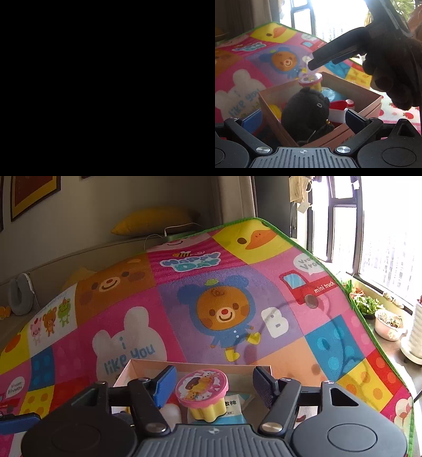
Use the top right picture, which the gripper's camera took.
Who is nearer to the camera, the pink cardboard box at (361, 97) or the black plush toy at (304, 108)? black plush toy
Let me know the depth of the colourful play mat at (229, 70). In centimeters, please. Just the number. 32.1
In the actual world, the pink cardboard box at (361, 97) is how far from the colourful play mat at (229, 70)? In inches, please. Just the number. 13.8
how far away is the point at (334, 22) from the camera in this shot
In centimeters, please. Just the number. 235.8
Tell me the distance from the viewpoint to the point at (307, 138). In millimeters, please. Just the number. 168
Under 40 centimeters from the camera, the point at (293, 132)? yes
